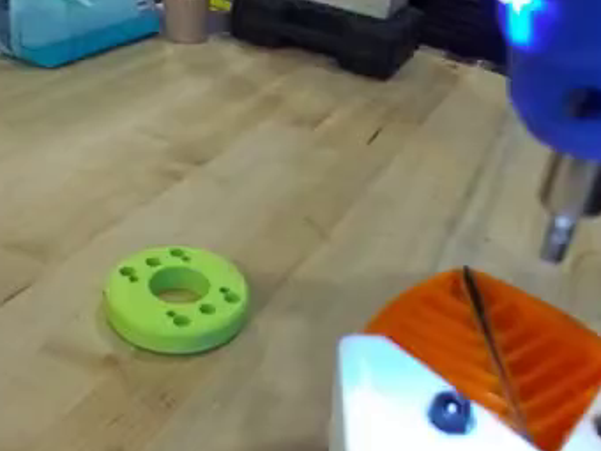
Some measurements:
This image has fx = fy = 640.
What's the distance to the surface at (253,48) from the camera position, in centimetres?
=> Estimated at 85.4 centimetres.
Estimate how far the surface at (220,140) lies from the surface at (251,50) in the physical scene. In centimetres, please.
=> Looks like 26.9 centimetres.
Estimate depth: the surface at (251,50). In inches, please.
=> The surface at (251,50) sits about 33.3 inches away.
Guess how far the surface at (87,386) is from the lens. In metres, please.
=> Its depth is about 0.347 metres.
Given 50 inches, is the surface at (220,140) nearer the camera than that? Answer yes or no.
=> Yes.
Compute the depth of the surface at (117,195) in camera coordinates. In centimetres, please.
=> Somewhere near 51.3 centimetres.
